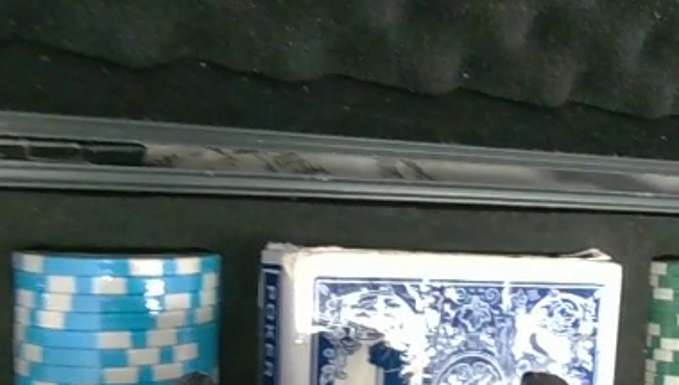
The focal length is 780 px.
Question: Please identify which of the spot at 633,339 and the spot at 174,176 is nearest the camera.
Answer: The spot at 174,176 is closer.

Question: Please tell me the depth of the spot at 264,194 as seen from the camera.
Answer: Around 16.9 cm.

Question: Kindly provide the distance between the spot at 427,283 and the spot at 264,194.
Answer: Approximately 4.1 cm.

